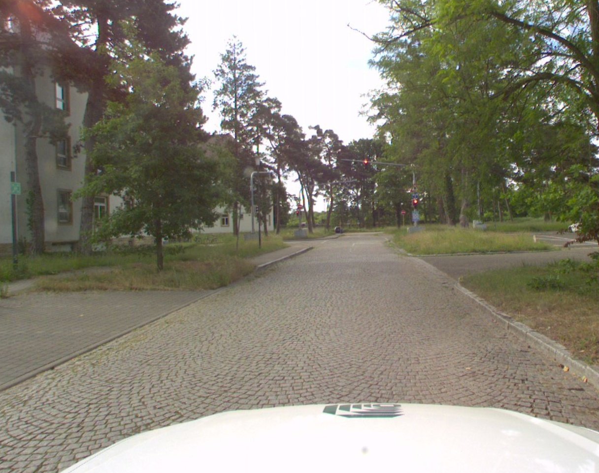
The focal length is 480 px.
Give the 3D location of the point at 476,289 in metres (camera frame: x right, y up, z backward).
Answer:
(3.73, -1.08, -9.60)

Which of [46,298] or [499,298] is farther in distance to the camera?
[46,298]

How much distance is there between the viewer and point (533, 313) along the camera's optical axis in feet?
22.6

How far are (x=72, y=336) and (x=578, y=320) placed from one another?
24.9 ft

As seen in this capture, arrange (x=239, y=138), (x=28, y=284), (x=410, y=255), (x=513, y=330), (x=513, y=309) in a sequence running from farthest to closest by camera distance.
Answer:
(x=239, y=138)
(x=410, y=255)
(x=28, y=284)
(x=513, y=309)
(x=513, y=330)

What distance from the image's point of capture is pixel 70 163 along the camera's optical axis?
107 ft

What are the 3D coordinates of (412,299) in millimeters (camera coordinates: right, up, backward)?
(2323, -1244, -9487)

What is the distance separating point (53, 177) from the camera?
3101 centimetres

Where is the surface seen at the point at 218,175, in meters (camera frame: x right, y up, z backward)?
(-2.72, 2.13, -17.24)

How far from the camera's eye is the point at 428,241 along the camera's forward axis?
2536 centimetres

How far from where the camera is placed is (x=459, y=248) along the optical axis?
873 inches

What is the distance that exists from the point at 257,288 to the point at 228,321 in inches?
177

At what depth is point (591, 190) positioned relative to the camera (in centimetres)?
752

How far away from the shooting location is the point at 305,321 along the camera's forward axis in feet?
25.3

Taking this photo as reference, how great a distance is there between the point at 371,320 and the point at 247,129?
54601 mm

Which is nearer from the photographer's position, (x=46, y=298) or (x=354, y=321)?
(x=354, y=321)

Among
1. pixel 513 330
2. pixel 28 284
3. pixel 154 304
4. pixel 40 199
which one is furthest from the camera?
pixel 40 199

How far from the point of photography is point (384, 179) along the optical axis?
6949cm

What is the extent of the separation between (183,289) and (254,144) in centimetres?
4528

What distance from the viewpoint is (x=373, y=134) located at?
13.4 metres

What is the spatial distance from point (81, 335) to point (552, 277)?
27.0 ft

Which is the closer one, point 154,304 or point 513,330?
point 513,330

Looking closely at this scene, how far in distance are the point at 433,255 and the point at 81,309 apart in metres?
15.6
